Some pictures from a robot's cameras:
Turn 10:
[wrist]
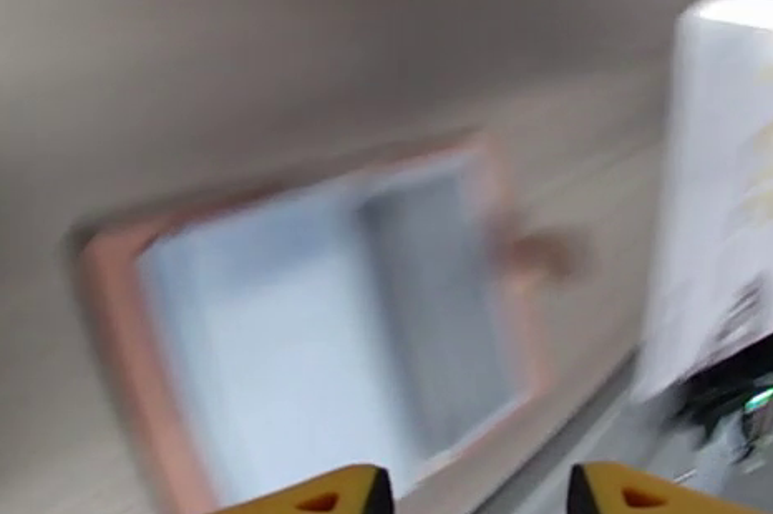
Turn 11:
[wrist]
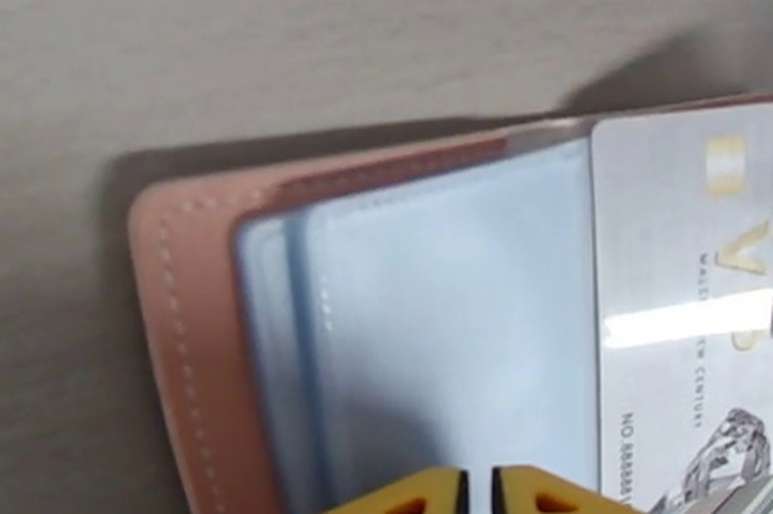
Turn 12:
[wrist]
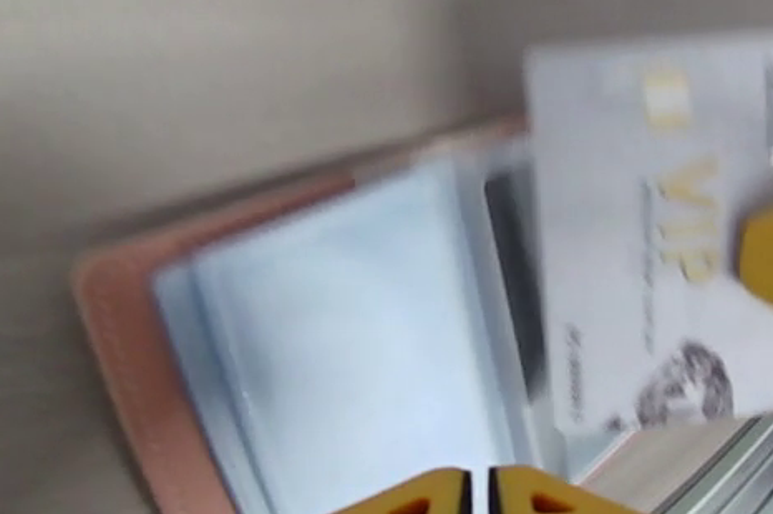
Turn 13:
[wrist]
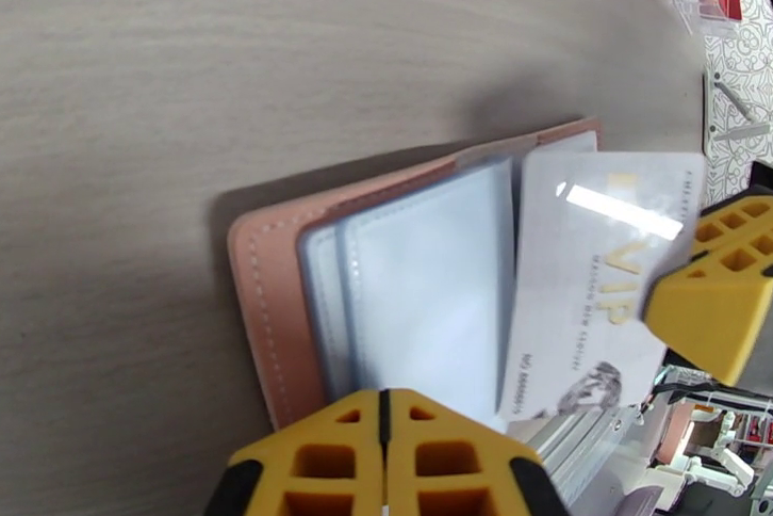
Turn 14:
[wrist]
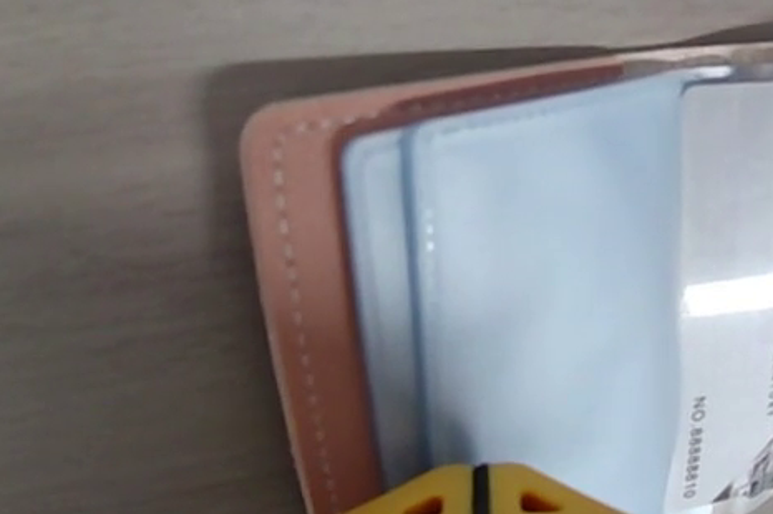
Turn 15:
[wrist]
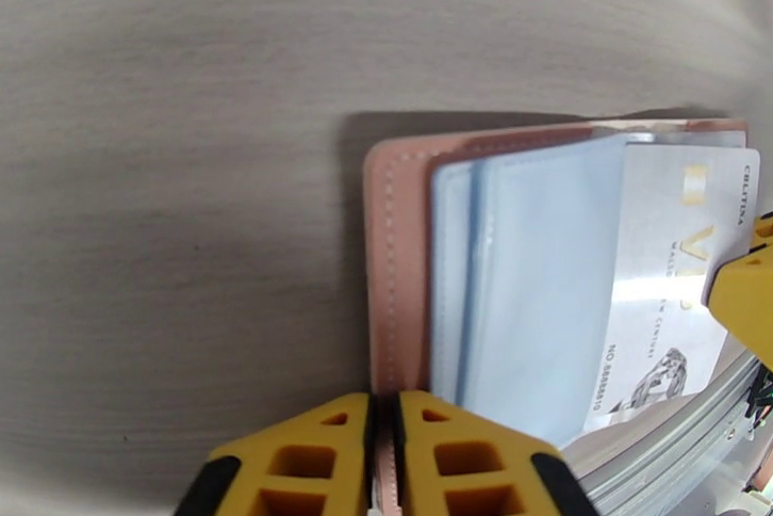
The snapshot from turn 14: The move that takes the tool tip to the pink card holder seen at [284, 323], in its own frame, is 2 centimetres to the left, 3 centimetres up and 1 centimetre forward.
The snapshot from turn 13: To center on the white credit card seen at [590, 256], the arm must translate right.
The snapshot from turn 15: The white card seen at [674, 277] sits 11 centimetres from the camera.
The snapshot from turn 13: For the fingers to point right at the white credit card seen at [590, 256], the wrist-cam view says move up.
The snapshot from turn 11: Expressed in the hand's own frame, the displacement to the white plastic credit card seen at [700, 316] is 4 centimetres to the right, 0 centimetres up and 4 centimetres forward.
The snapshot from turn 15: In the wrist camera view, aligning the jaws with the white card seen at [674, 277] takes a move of 9 centimetres to the right and 2 centimetres up.
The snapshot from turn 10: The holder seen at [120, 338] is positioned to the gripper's left.
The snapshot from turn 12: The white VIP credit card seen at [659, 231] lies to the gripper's right.
